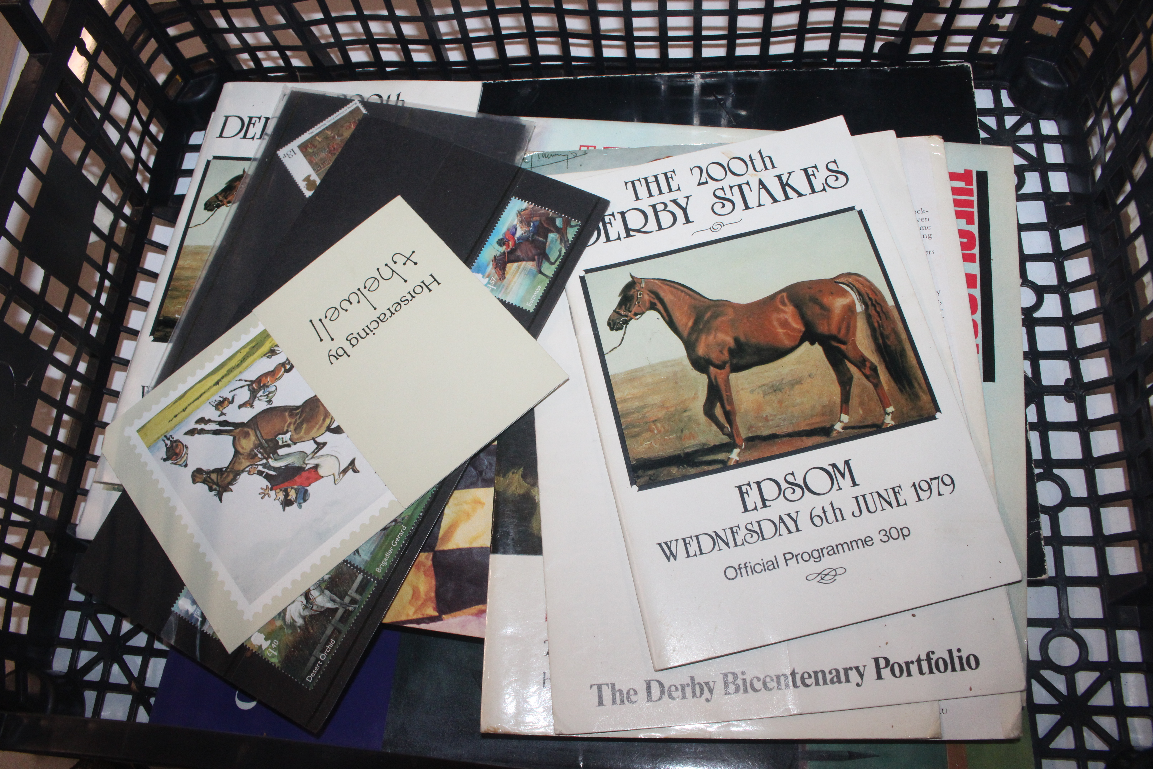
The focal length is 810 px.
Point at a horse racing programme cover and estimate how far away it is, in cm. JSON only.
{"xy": [771, 399], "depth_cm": 34.1}
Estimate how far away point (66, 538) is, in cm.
35.3
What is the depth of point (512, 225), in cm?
37.1
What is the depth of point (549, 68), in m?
0.418
